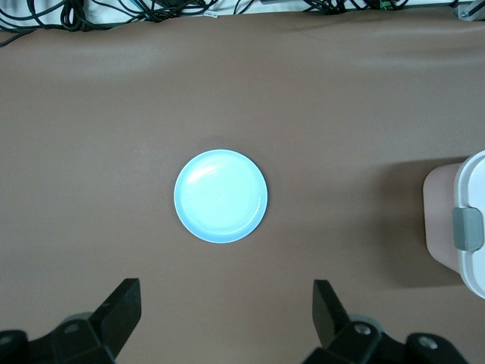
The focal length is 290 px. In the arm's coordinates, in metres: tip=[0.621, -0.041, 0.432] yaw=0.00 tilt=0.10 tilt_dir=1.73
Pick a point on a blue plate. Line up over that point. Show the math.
Blue plate: at (221, 191)
Spot straight below the gripper: (244, 219)
Offset right in the image: about -0.044 m
Offset up in the image: about 0.056 m
Image right, in the arm's axes = (cos(yaw), sin(yaw)) = (cos(0.00), sin(0.00)) = (1.000, 0.000)
Image up, in the arm's axes = (-sin(yaw), cos(yaw)) = (0.000, 1.000)
Move = offset right * image right + offset up * image up = -0.044 * (1.000, 0.000) + 0.056 * (0.000, 1.000) = (-0.044, 0.056) m
Target = tip + move = (0.621, -0.041) + (-0.044, 0.056) = (0.577, 0.015) m
Distance to move = sqrt((-0.044)^2 + 0.056^2) = 0.071 m
Already lined up (within 0.02 m)? 0.071 >= 0.02, so no
